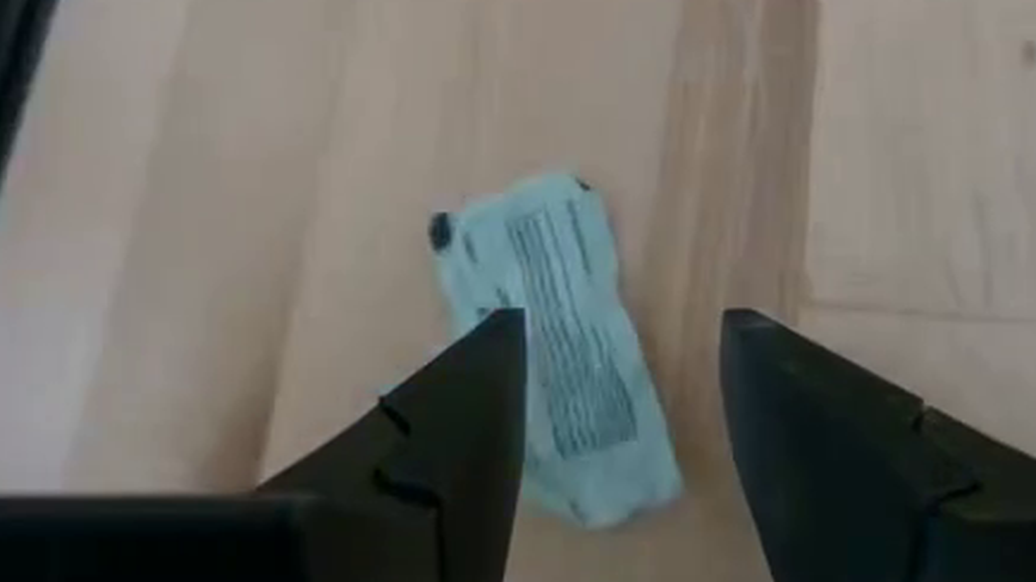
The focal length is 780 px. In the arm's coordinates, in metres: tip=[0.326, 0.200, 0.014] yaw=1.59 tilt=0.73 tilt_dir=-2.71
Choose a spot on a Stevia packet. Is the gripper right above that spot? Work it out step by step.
Stevia packet: pixel (559, 339)
Where the gripper would land: (647, 352)
Gap right in the image ~ -0.014 m
Gap up in the image ~ 0.002 m
Image right, in the arm's axes = (cos(yaw), sin(yaw)) = (cos(1.59), sin(1.59)) = (-0.019, 1.000)
Image up, in the arm's axes = (-sin(yaw), cos(yaw)) = (-1.000, -0.019)
Move = gap right * image right + gap up * image up = -0.014 * (-0.019, 1.000) + 0.002 * (-1.000, -0.019) = (-0.002, -0.014) m
Target = tip + move = (0.326, 0.200) + (-0.002, -0.014) = (0.324, 0.186) m
Length of the move = sqrt((-0.002)**2 + (-0.014)**2) = 0.014 m
Lined up (within 0.02 m)? 0.014 < 0.02, so yes
